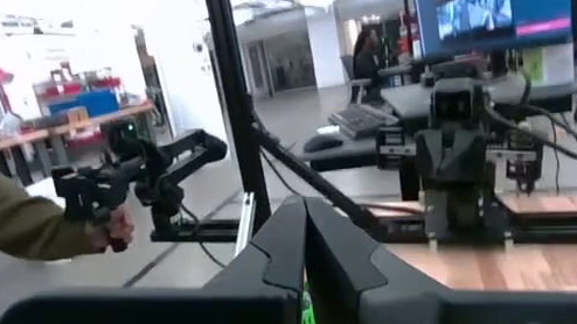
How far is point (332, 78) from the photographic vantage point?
5195 millimetres

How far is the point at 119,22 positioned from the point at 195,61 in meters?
1.115

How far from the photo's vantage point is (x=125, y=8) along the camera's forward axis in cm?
437.6

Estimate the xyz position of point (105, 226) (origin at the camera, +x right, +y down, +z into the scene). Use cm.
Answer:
(-33.7, 11.9, 68.0)

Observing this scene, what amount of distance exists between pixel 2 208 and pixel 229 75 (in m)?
0.450

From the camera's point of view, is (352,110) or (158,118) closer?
(352,110)

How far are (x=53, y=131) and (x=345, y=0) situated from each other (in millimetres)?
3903

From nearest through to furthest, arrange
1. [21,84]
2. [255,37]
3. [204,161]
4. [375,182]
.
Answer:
[204,161] < [375,182] < [21,84] < [255,37]

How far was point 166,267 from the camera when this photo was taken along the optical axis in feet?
8.370

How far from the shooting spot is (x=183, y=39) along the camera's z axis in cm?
419.3

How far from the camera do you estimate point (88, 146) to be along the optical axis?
146.44 inches

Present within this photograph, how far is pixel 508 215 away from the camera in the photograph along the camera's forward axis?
64.1 cm

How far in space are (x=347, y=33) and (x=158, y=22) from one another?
8.295ft

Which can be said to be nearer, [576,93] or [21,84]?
[576,93]

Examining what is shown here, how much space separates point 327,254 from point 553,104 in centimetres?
114.9

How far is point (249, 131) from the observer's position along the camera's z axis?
696mm

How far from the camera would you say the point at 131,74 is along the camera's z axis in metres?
4.603

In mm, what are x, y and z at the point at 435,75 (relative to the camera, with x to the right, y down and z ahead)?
(200, -120, 524)

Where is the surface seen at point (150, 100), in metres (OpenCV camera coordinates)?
(-1.685, -0.746, 4.477)

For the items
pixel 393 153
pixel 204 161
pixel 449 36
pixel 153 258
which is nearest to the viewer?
pixel 393 153

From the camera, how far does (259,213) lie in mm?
751

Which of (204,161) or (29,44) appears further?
(29,44)

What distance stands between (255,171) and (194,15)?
156.85 inches
